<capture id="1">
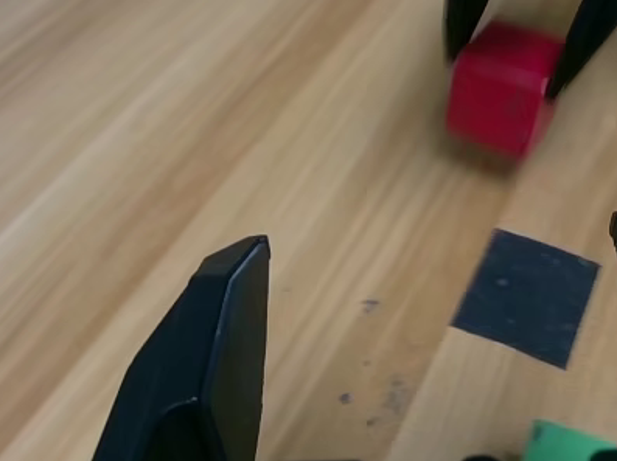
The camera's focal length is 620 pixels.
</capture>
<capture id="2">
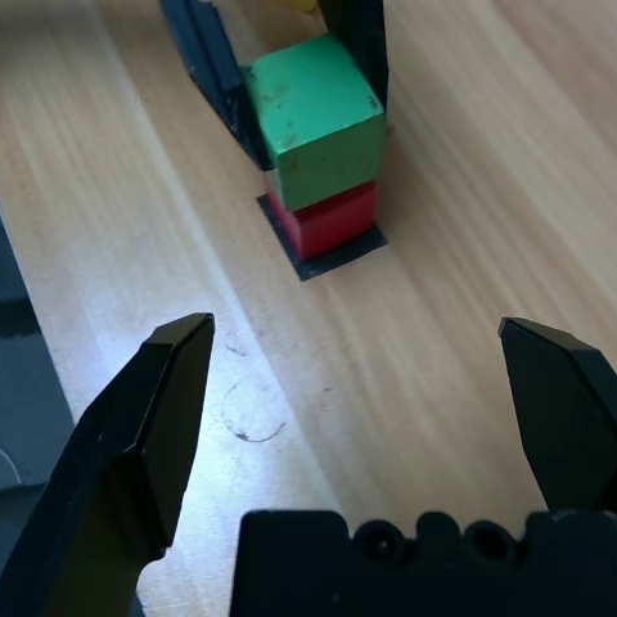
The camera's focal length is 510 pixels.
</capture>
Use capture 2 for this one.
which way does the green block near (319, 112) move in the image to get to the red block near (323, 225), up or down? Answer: down
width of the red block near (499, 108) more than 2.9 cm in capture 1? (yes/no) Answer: yes
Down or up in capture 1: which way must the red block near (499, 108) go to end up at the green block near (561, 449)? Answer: down
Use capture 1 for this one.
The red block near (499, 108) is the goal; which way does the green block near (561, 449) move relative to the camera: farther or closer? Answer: farther
